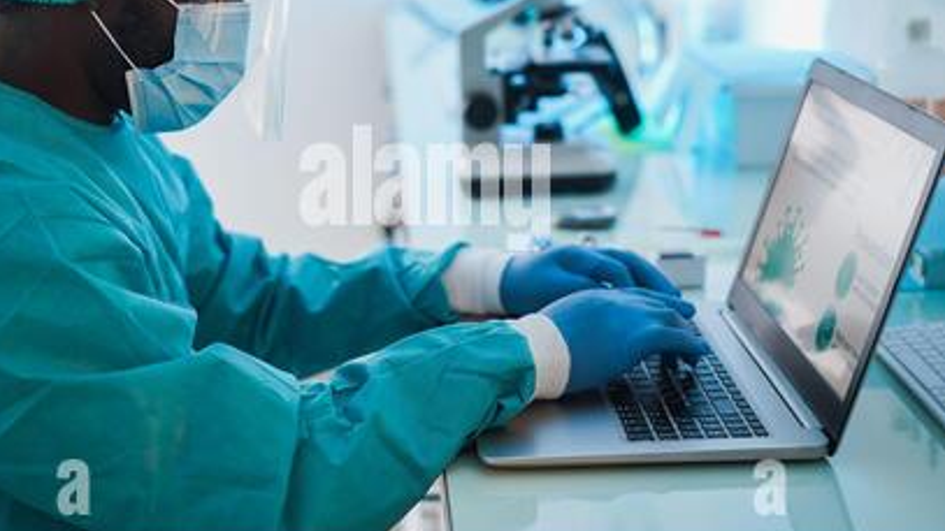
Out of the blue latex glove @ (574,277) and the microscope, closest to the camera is the blue latex glove.
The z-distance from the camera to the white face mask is 6 feet.
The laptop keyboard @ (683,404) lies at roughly 5 feet from the camera.
